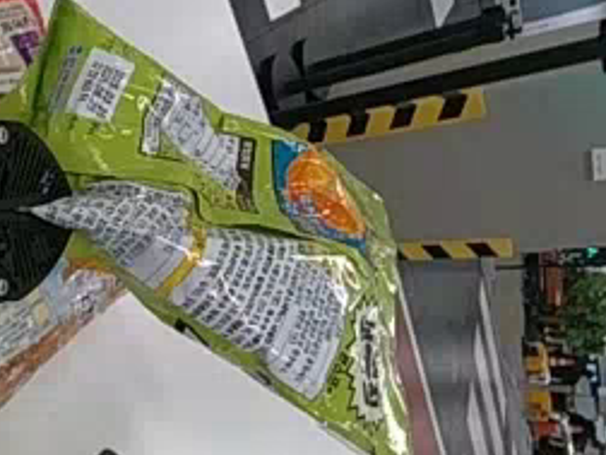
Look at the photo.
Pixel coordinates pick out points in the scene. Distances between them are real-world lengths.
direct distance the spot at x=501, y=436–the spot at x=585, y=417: 4.83 m
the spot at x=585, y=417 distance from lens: 11.15 m
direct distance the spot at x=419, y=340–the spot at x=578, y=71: 2.46 m
